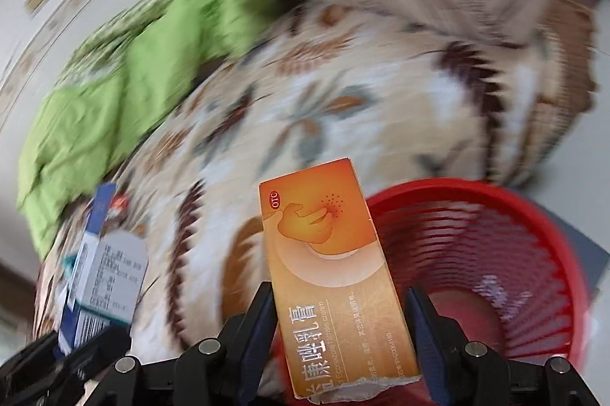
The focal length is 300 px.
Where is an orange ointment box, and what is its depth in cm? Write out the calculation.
Pixel: (331, 264)
Edge pixels: (274, 302), (388, 269)
Apparent size = sqrt((388 - 274)^2 + (302 - 269)^2) = 119 px
True size: about 4.5 cm
Distance from the camera = focal length * true size / apparent size = 300 * 4.5 / 119 = 11.3 cm
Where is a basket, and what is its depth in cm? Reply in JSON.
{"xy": [443, 186], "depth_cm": 21.0}
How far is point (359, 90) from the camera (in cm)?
32.8
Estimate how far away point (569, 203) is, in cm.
50.8
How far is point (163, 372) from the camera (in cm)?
6.7
